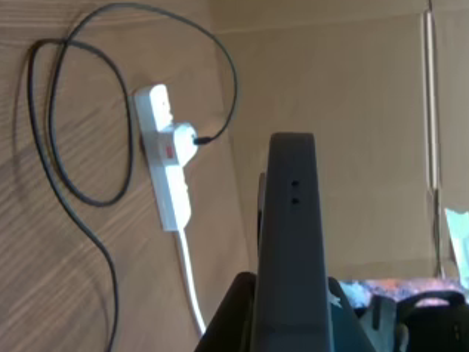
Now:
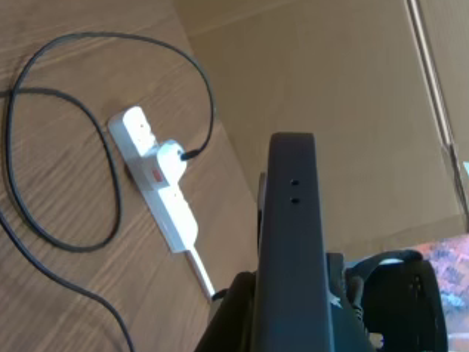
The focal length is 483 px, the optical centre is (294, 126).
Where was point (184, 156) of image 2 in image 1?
[196, 140]
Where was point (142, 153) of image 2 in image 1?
[160, 128]
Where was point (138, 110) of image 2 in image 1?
[163, 88]
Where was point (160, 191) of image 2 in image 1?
[168, 168]
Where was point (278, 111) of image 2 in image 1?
[282, 123]
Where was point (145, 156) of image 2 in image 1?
[162, 132]
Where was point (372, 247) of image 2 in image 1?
[344, 274]
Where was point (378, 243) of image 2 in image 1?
[349, 270]
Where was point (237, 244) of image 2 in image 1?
[218, 239]
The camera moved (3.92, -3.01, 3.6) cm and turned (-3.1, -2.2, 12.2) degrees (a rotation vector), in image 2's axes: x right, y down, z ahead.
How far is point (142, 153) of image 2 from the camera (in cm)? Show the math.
In image 1: (160, 128)
Lens distortion: small
Without the rotation = (160, 128) rotated by (3.1, 2.2, -12.2) degrees = (180, 128)
Disparity in x = 180 − 142 = 38 px
Pixels from centre = 180 − 294 = -114 px
Depth = (focal length × move right − pixels from centre × move ahead) ÷ disparity = (483 × 3.92 − (-114) × 3.6) ÷ 38 = (1893.36 − (-410.4)) ÷ 38 = 2303.76 ÷ 38 = 60.6 cm
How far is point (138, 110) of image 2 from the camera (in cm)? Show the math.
In image 1: (163, 88)
Lens distortion: small
Without the rotation = (163, 88) rotated by (3.1, 2.2, -12.2) degrees = (174, 89)
Disparity in x = 174 − 138 = 36 px
Pixels from centre = 174 − 294 = -120 px
Depth = (focal length × move right − pixels from centre × move ahead) ÷ disparity = (483 × 3.92 − (-120) × 3.6) ÷ 36 = (1893.36 − (-432)) ÷ 36 = 2325.36 ÷ 36 = 64.6 cm
